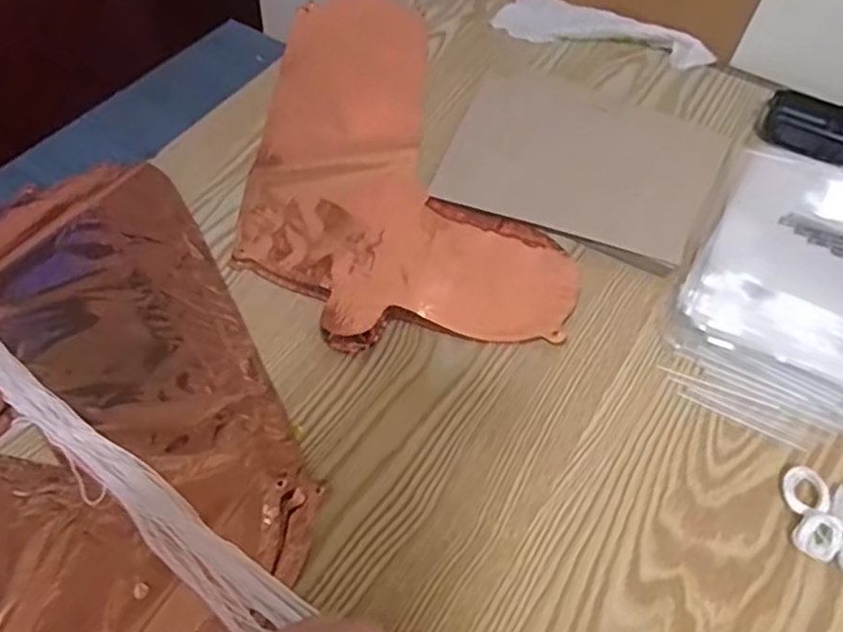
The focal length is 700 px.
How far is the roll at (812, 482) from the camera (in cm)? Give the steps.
Edges: (801, 465), (801, 516)
Real span ~ 3.0 cm
Span in pixels = 516 - 465 = 51 px
Distance = focal length * real span / span in pixels = 700 * 3.0 / 51 = 41.2 cm
